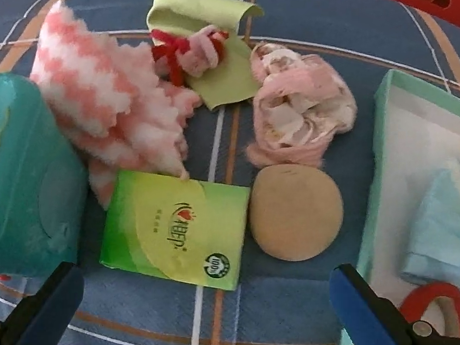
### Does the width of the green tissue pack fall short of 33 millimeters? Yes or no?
No

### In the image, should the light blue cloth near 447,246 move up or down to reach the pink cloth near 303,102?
Up

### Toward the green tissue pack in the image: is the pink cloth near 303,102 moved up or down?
Down

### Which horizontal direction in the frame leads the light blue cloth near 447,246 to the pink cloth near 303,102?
Left

